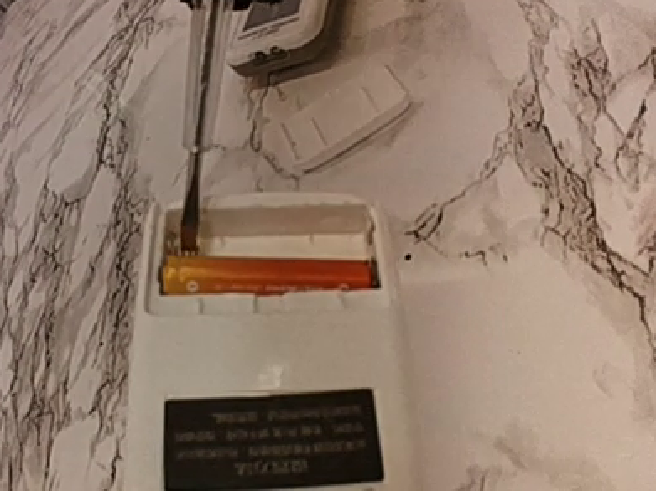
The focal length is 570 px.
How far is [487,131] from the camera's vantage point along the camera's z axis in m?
0.182

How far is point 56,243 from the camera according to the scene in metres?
0.272

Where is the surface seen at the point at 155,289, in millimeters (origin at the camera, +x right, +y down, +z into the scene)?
(-35, 9, 110)

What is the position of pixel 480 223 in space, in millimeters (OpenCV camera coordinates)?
(46, -7, 166)

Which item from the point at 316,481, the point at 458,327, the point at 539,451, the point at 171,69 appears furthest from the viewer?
the point at 171,69

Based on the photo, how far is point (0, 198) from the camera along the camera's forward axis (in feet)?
1.113

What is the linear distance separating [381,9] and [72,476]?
9.28 inches

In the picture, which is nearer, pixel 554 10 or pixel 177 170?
pixel 554 10

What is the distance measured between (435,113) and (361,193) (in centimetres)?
4.0

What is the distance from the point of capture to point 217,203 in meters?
0.126

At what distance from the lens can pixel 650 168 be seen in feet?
0.485

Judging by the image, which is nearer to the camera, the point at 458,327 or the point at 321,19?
the point at 458,327

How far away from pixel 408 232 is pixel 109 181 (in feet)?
0.558

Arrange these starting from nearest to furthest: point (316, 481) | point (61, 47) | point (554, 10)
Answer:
point (316, 481), point (554, 10), point (61, 47)

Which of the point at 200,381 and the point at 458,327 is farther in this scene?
the point at 458,327

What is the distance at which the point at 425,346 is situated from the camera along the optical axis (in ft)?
0.510

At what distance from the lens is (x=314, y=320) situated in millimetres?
106

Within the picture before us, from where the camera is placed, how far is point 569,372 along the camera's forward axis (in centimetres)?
13.3

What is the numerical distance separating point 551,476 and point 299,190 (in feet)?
0.431

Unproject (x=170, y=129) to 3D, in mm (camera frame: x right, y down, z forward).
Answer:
(-78, -58, 271)

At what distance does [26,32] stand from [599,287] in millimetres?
597

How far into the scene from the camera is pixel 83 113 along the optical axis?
33.5cm

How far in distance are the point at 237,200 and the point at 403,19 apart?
144mm
